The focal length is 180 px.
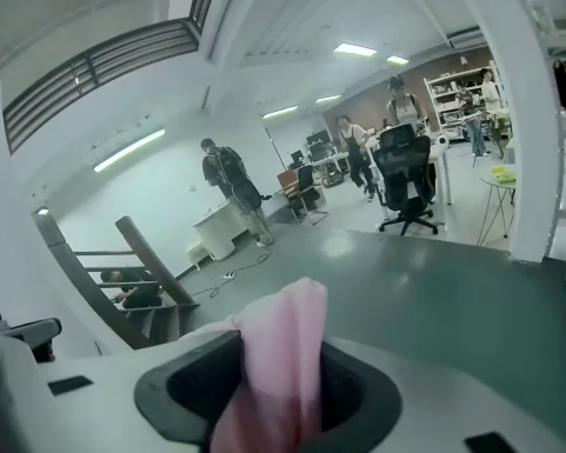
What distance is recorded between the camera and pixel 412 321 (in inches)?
31.72

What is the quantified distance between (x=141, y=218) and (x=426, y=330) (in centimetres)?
385.6

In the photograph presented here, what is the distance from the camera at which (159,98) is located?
1.948 metres

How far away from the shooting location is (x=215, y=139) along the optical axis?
3.308m

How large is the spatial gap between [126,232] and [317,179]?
5731 millimetres

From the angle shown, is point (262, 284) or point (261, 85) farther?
point (261, 85)

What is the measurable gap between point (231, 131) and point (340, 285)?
3.601 metres

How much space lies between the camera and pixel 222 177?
2282 mm

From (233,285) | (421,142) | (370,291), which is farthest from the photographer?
(233,285)

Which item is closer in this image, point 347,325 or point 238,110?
point 347,325

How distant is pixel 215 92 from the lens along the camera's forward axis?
2.516m

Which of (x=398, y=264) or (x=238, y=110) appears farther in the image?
(x=238, y=110)

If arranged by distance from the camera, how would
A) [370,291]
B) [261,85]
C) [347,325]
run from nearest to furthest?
[347,325]
[370,291]
[261,85]

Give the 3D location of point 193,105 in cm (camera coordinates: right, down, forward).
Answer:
(-159.6, -228.5, 278.0)

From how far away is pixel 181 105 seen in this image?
2.533 metres

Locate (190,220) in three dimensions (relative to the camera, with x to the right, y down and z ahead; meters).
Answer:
(-1.737, -0.134, 3.104)

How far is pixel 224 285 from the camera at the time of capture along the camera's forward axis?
2.084m

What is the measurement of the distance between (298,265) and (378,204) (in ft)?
6.639

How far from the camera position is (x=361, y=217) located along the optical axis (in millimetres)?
2799

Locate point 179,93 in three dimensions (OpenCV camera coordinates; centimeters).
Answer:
(-151.8, -207.4, 216.5)

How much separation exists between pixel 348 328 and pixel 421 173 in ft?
5.049

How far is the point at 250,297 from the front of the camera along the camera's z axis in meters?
1.663

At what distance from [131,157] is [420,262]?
421.5 cm
